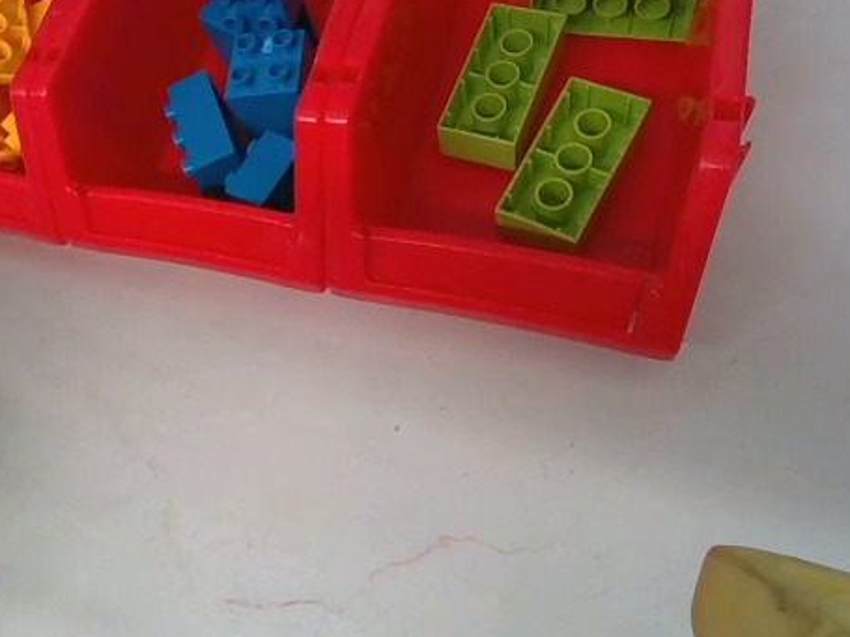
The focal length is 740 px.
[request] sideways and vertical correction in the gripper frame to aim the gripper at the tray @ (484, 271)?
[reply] Right 4.8 cm / down 2.3 cm.
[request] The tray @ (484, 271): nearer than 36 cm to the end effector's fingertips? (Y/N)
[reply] Y.
